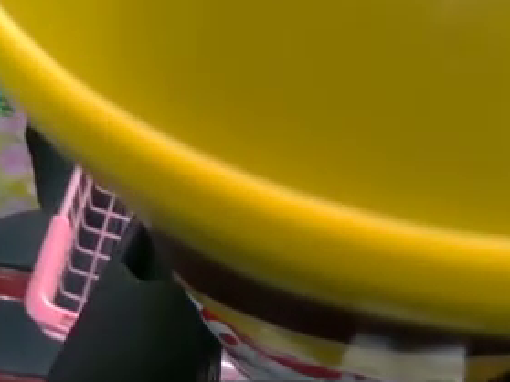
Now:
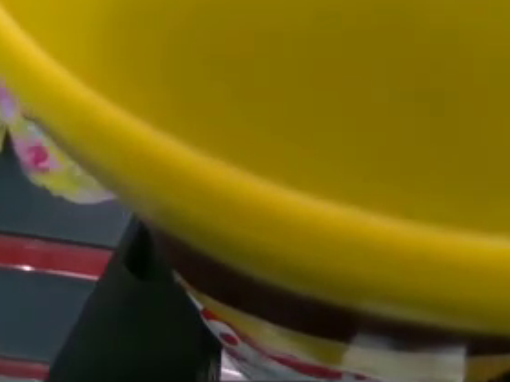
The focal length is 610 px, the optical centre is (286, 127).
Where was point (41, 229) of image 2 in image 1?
out of view
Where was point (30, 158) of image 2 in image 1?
out of view
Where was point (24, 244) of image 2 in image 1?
out of view
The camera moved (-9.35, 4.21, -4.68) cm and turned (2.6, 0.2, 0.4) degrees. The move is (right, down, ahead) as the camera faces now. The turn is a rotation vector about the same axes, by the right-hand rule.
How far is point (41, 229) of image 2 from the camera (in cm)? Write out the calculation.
In image 1: out of view, so can't triangulate
Depth by eye ≈ 66.3 cm
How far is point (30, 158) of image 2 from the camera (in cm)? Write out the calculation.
In image 1: out of view, so can't triangulate
Depth by eye ≈ 64.4 cm
